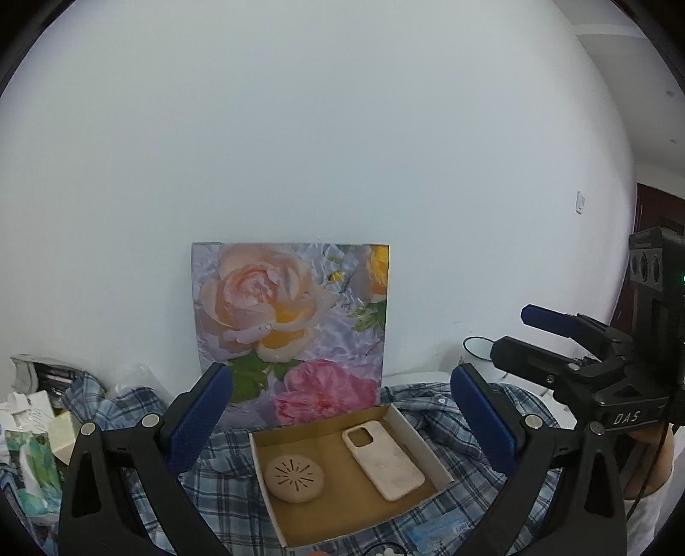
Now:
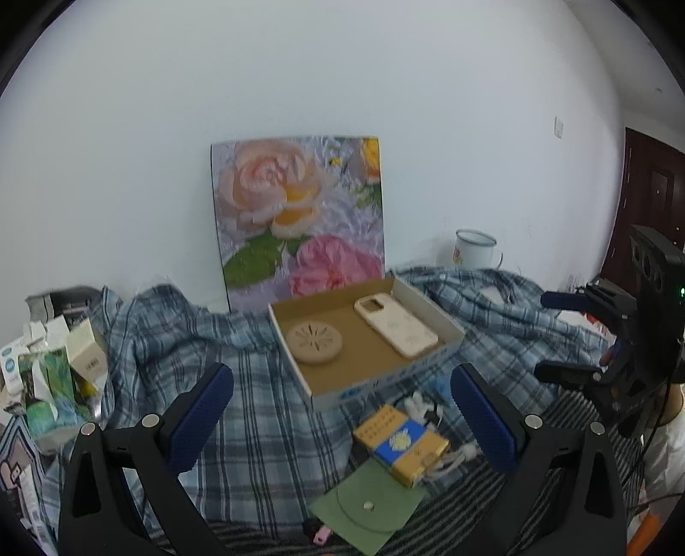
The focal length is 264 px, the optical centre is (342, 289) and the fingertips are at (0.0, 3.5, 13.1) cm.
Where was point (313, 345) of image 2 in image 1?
[292, 483]
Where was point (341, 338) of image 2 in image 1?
[323, 477]
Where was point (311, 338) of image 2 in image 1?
[291, 476]
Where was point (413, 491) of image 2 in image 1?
out of view
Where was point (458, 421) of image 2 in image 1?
out of view
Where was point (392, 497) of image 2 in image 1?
out of view
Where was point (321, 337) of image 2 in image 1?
[302, 475]
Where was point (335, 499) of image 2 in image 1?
out of view
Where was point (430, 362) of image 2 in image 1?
[412, 505]
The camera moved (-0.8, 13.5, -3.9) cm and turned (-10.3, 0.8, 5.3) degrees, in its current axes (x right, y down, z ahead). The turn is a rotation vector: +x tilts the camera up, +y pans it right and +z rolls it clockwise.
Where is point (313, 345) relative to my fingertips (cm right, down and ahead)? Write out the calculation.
In image 1: (292, 483)
Lens distortion: too large to triangulate
Depth by eye ≈ 35.3 cm
Right of the camera ≈ -4.0 cm
Down from the camera ≈ 7.7 cm
From the fingertips = (right, down, depth) - fingertips = (-4.0, 7.7, 35.3) - (0.0, 3.5, 13.1) = (-4.0, 4.2, 22.2) cm
Would closing now pinch that exact spot? no
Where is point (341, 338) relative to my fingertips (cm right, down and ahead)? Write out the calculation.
In image 1: (323, 477)
Lens distortion: too large to triangulate
Depth by eye ≈ 37.1 cm
Right of the camera ≈ -0.2 cm
Down from the camera ≈ 7.1 cm
From the fingertips = (right, down, depth) - fingertips = (-0.2, 7.1, 37.1) - (0.0, 3.5, 13.1) = (-0.2, 3.6, 24.0) cm
Would closing now pinch that exact spot? no
